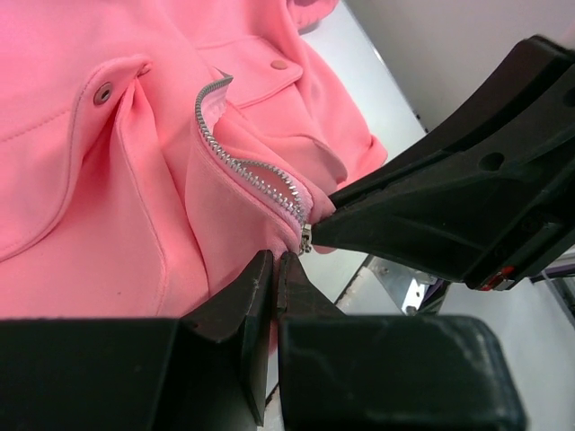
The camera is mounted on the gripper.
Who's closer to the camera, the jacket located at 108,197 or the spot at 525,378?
The jacket located at 108,197

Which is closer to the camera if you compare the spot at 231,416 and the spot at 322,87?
The spot at 231,416

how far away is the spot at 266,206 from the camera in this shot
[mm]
Approx. 149 millimetres

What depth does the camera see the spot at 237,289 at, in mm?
Approx. 99 millimetres

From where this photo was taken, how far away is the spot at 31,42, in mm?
Approx. 242 millimetres

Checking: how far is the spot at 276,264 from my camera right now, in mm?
Approx. 131 millimetres

